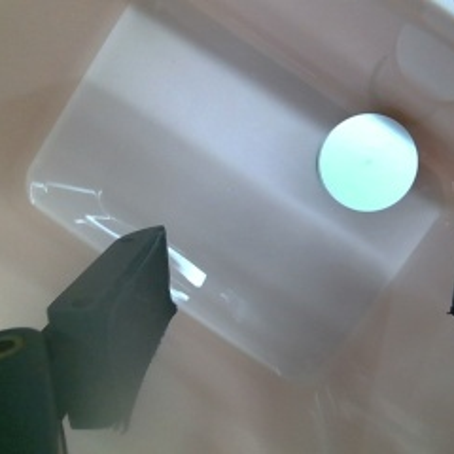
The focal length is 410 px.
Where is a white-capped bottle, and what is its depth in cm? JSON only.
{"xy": [367, 163], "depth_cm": 17.0}
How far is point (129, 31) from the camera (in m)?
0.22
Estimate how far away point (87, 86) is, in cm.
22.7
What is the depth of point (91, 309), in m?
0.07
